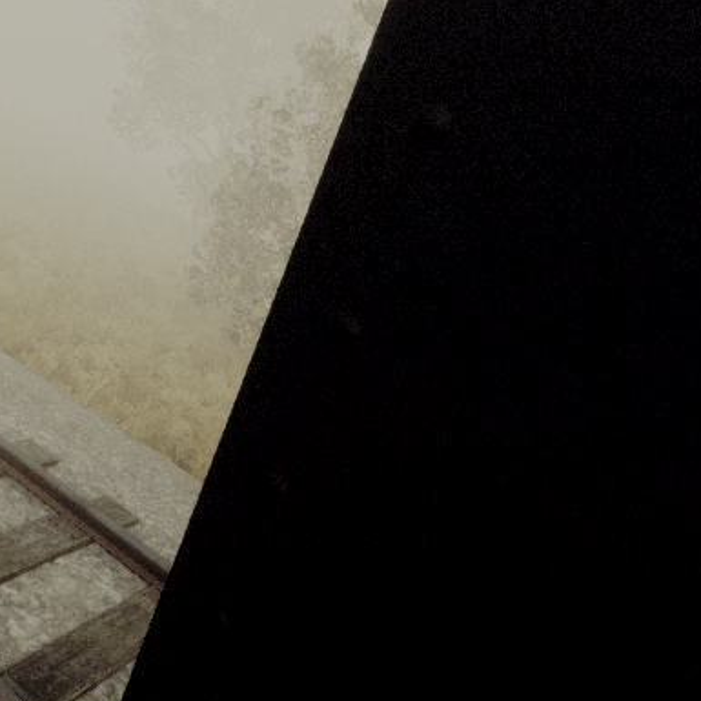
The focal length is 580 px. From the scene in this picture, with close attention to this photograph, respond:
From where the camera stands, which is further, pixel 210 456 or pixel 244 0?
pixel 244 0

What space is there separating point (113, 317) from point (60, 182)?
16978mm

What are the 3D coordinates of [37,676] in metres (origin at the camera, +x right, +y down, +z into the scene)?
(-1.85, 1.90, 3.04)

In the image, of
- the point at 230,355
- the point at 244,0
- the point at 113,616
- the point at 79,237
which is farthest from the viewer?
the point at 244,0

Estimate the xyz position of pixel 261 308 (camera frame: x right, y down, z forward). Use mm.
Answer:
(-1866, -769, 11685)

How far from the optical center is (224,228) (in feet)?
45.8

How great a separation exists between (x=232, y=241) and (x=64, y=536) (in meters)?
10.5

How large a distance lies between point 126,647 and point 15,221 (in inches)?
530

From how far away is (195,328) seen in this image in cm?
1241

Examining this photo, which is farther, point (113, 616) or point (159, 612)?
point (113, 616)

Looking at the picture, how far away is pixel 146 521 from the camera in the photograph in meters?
4.96

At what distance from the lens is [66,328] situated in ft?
29.9

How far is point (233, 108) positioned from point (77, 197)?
24.6 feet

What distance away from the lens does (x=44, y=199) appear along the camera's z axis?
20.0 m

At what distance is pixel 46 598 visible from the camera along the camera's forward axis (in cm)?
367

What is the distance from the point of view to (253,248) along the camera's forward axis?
13.9 m

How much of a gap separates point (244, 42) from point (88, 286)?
58.7 feet

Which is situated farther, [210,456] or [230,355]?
[230,355]

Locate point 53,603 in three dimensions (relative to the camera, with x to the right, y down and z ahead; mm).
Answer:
(-2059, 1735, 3642)

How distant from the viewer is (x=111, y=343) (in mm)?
10198

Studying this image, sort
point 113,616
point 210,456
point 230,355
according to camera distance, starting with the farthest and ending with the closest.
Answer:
point 230,355 > point 210,456 > point 113,616
